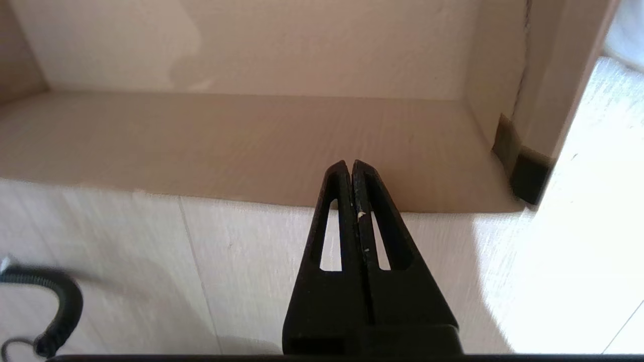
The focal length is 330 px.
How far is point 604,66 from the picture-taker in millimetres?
189

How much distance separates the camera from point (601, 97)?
0.642 feet

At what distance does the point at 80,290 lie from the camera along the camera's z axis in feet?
1.22

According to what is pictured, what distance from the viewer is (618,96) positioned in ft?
0.64

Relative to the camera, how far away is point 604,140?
0.21 meters
